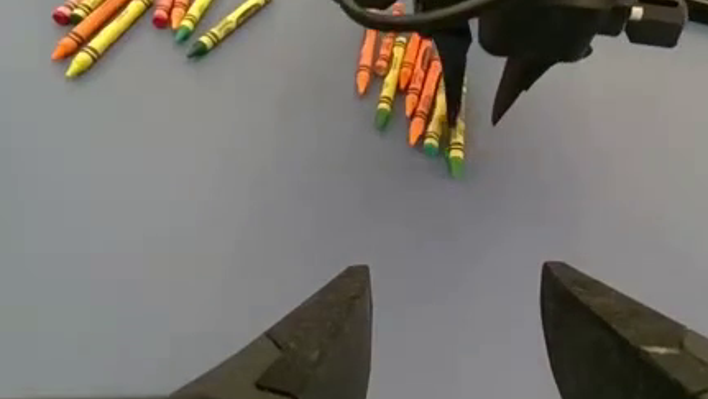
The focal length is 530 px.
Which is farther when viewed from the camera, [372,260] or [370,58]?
[370,58]

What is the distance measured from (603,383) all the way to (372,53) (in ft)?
1.029

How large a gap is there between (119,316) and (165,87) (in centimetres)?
14.6

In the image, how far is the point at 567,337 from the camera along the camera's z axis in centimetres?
8.7

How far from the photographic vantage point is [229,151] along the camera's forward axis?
11.96 inches

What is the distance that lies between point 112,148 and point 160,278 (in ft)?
0.282

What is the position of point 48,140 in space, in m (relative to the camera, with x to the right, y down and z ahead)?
(-0.160, -0.031, 0.295)

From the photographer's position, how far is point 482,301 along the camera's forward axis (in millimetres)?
264

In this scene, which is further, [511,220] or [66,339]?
[511,220]

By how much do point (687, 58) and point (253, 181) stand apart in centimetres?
37.5

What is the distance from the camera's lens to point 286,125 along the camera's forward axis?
321 mm

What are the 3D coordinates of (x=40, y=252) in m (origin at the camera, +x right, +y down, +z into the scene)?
(-0.143, 0.024, 0.256)

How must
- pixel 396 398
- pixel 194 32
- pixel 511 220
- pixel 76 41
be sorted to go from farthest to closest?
1. pixel 194 32
2. pixel 76 41
3. pixel 511 220
4. pixel 396 398

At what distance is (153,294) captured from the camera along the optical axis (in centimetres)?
24.8

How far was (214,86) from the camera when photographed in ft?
1.095

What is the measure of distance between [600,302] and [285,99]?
27.8cm

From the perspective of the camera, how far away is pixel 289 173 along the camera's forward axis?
30.0 cm

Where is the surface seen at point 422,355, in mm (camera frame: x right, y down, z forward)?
(32, 72, 244)

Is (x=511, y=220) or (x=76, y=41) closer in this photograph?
(x=511, y=220)

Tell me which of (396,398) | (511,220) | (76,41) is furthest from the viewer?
(76,41)

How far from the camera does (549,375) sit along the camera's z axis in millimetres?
244

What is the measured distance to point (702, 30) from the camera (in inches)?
17.84

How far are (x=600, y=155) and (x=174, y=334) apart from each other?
10.86 inches
